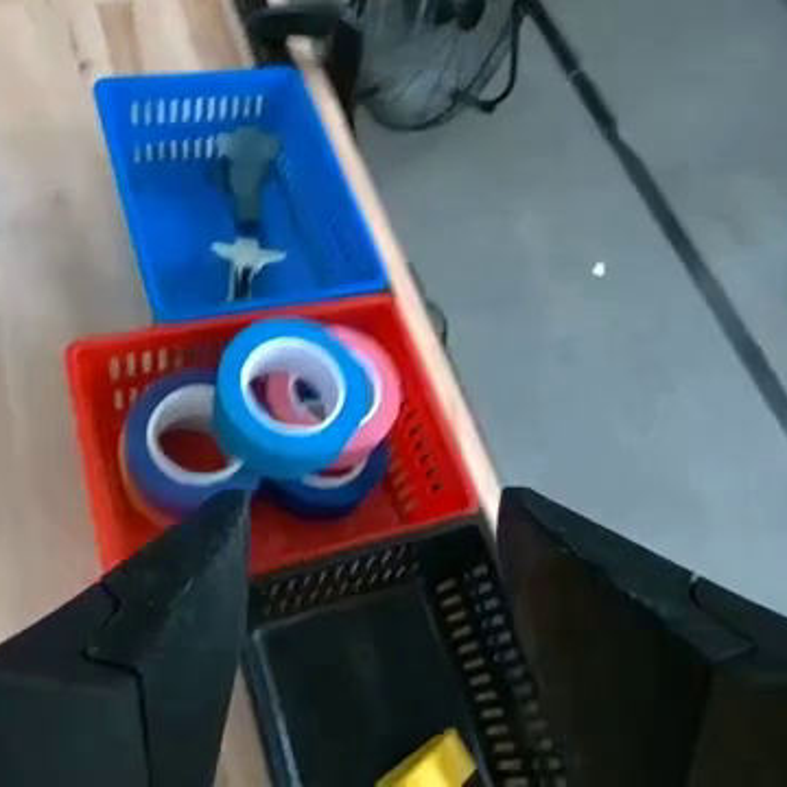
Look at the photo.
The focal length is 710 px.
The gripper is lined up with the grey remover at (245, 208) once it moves 5.2 cm to the left and 1.4 cm up.
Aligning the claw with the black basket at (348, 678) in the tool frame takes 0.2 cm to the right and 16.6 cm down.
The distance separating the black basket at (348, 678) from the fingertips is 22.0 cm.
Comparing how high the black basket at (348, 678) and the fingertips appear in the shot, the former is lower.
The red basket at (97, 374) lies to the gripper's left.
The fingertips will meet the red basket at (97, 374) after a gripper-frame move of 10.5 cm to the left, 4.3 cm down and 18.9 cm forward.
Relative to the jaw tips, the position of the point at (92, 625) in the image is lower.
